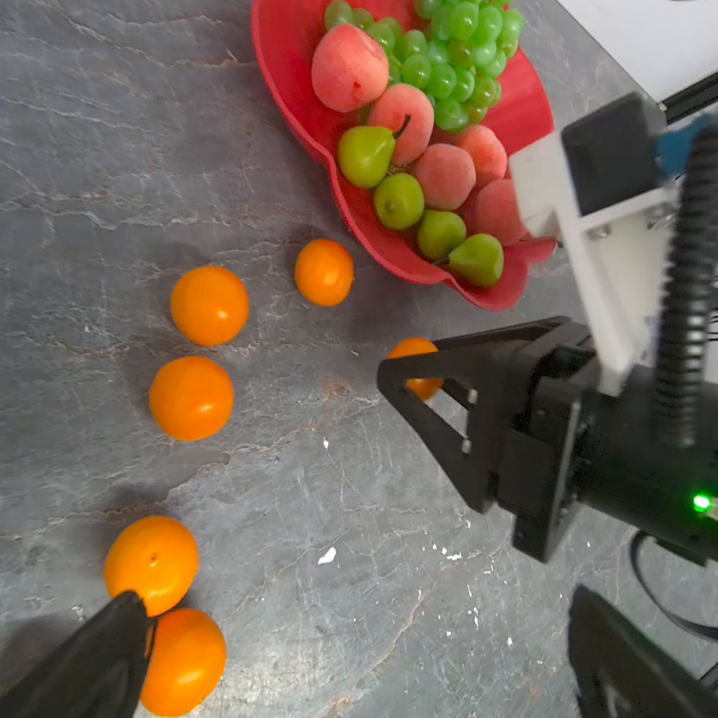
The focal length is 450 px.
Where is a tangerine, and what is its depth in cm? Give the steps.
Position in the image: (211, 304)
Endpoints: (171, 312), (248, 300)
Apparent size = sqrt((248 - 171)**2 + (312 - 300)**2) = 78 px
Actual size ~ 3.2 cm
Distance from the camera = focal length * actual size / apparent size = 450 * 3.2 / 78 = 18.5 cm
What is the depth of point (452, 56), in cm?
29.8
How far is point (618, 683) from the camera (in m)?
0.077
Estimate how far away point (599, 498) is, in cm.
16.9
